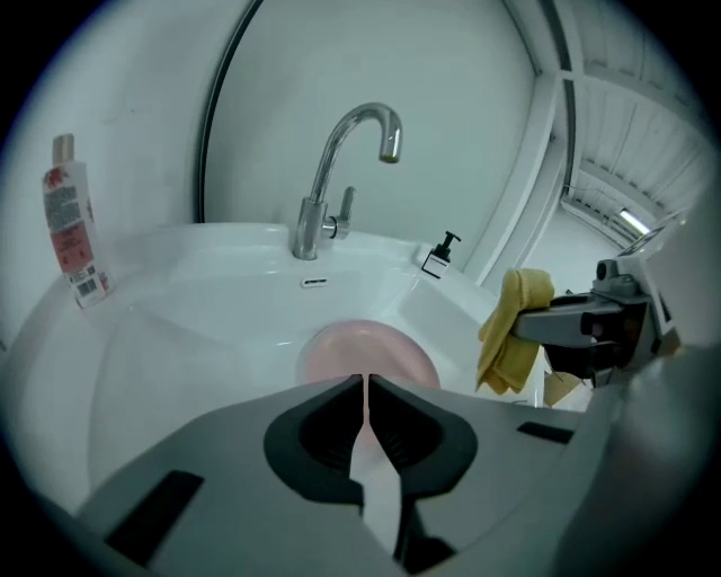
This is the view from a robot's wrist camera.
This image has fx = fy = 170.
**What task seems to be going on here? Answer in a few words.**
Washing or wiping a plate

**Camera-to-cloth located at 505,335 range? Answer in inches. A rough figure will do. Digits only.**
5

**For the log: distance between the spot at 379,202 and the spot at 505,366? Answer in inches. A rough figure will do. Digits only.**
23

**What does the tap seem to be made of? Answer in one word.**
Metal

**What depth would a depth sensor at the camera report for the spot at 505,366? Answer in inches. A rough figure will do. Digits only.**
5

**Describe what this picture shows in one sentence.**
A wrist-camera view of a white sink with a chrome faucet, a pink round dish in the basin, two bottles on the rim, and another gripper at the right holding a yellow cloth.

